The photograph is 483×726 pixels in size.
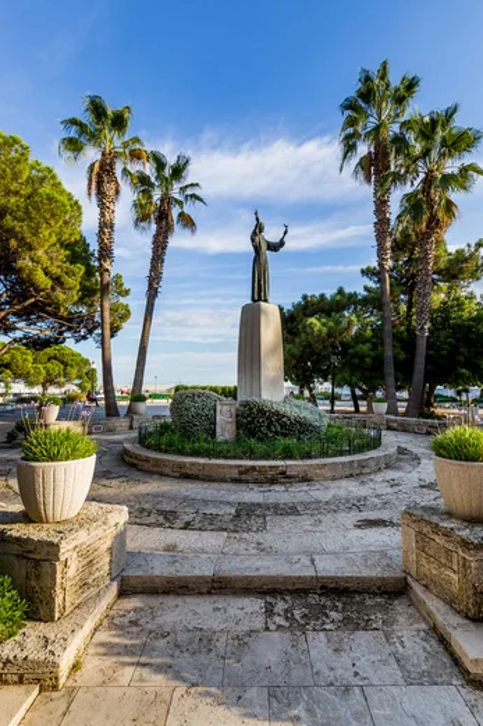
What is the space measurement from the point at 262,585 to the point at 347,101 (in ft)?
66.1

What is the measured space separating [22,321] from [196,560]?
61.3 feet

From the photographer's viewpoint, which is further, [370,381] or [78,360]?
[78,360]

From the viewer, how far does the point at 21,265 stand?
15330 mm

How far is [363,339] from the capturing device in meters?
21.9

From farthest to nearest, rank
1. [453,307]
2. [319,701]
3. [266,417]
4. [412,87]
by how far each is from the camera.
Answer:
[453,307] > [412,87] > [266,417] > [319,701]

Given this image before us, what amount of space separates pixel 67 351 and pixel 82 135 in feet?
47.1

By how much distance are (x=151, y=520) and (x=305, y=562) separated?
2.41 meters

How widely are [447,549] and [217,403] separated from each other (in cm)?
690

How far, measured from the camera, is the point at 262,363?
11.3 meters

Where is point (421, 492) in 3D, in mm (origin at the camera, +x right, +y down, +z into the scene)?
(3156, 2274, 6453)

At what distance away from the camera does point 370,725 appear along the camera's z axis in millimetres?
2047

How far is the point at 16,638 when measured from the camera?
255 centimetres

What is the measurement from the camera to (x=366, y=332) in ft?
72.1

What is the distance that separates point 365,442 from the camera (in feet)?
29.5

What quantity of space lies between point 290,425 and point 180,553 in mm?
5725

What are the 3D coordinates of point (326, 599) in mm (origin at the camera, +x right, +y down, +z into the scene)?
(758, 2102, 3282)

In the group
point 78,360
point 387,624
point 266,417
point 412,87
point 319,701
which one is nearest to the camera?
point 319,701

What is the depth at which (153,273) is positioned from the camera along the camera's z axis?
1961 cm

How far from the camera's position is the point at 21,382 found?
99.5 feet

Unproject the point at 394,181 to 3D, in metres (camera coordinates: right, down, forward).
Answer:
(6.68, -7.85, 16.17)

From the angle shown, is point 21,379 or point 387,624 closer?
point 387,624

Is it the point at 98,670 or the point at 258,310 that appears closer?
the point at 98,670
